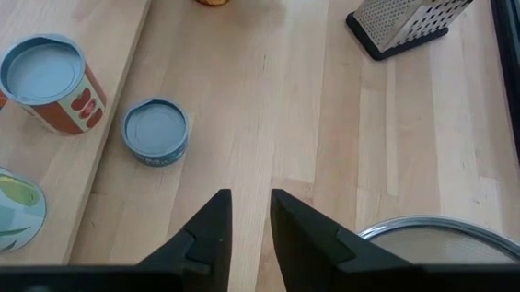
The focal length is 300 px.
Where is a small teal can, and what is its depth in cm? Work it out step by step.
Pixel: (155, 124)
Edge pixels: (142, 102), (172, 163)
Apparent size = sqrt((172 - 142)^2 + (163 - 102)^2) = 68 px
True size: about 6.8 cm
Depth = focal length * true size / apparent size = 300 * 6.8 / 68 = 30.0 cm
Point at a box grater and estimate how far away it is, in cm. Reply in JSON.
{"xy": [400, 19], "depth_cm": 33.1}
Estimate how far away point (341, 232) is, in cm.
7.1
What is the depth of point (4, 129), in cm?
26.4
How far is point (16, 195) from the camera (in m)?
0.21
